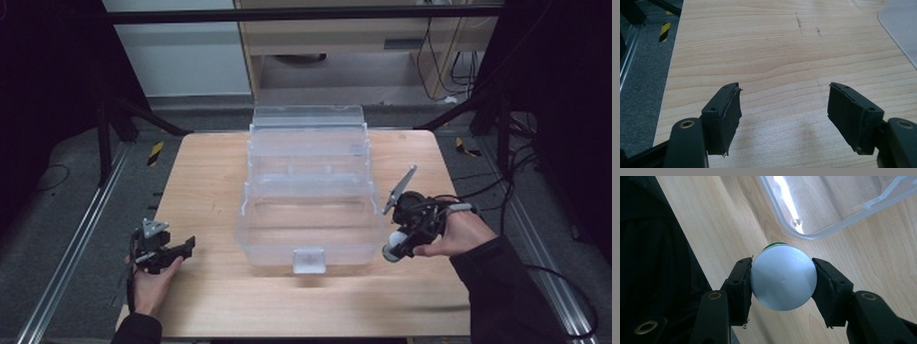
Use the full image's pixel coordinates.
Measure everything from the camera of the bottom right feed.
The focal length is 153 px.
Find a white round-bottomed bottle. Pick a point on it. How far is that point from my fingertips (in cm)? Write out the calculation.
Where the fingertips would meet: pixel (780, 268), depth: about 11.2 cm
White round-bottomed bottle: pixel (783, 277), depth: about 8.7 cm
Ahead = object depth - fingertip depth = 8.7 - 11.2 = -2.5 cm
Right of the fingertips: about -0.1 cm
Down from the fingertips: about 0.4 cm
Total distance = sqrt(ahead^2 + right^2 + down^2) = sqrt((-2.5)^2 + (-0.1)^2 + 0.4^2) = 2.5 cm
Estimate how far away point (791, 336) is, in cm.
26.4
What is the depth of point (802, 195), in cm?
25.0
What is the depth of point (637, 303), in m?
0.30
